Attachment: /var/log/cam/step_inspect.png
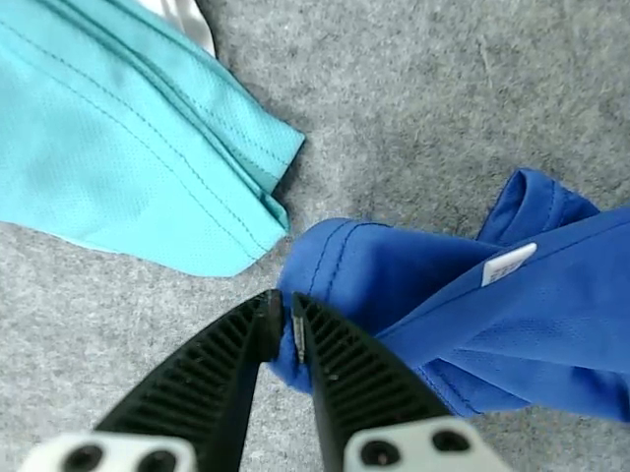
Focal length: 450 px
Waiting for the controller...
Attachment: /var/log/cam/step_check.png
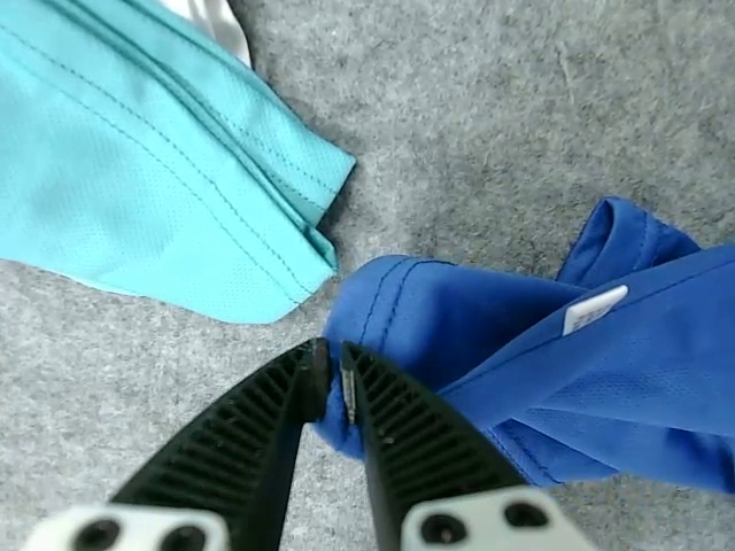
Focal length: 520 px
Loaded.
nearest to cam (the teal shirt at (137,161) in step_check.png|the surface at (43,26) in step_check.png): the surface at (43,26) in step_check.png
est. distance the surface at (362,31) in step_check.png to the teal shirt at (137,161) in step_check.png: 0.08m
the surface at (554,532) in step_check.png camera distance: 0.07m
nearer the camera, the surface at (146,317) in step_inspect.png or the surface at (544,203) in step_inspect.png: the surface at (544,203) in step_inspect.png
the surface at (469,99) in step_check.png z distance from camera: 0.16m
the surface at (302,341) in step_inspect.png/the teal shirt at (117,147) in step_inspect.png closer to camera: the surface at (302,341) in step_inspect.png
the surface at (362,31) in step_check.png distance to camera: 0.16m
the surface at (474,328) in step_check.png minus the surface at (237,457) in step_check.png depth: 0.06m
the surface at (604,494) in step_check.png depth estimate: 0.22m
